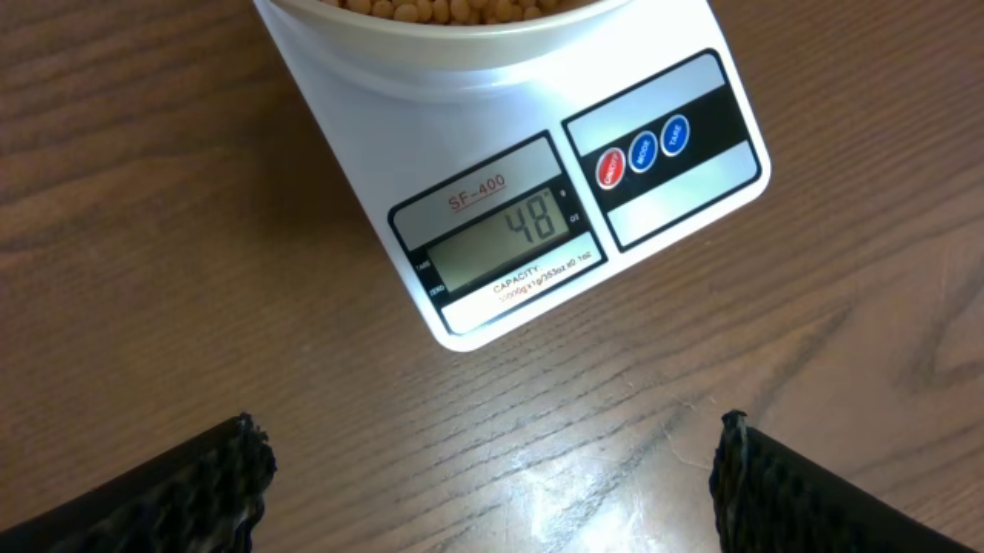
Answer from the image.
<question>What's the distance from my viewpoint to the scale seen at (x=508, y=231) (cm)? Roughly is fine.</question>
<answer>19</answer>
